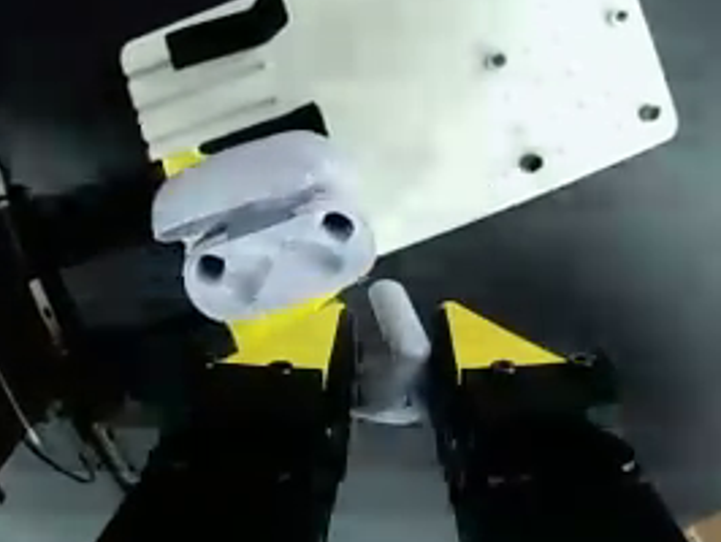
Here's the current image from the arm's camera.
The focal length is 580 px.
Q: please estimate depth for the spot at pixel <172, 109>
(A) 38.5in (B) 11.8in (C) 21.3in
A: B
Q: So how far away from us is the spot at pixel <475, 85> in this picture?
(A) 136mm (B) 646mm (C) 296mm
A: C
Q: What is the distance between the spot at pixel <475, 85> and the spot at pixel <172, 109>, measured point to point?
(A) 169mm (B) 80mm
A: A
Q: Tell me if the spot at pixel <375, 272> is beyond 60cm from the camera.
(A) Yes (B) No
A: B
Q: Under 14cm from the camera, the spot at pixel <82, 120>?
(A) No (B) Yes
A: A
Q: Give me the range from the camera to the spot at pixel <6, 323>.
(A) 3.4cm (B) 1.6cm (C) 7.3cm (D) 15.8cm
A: D
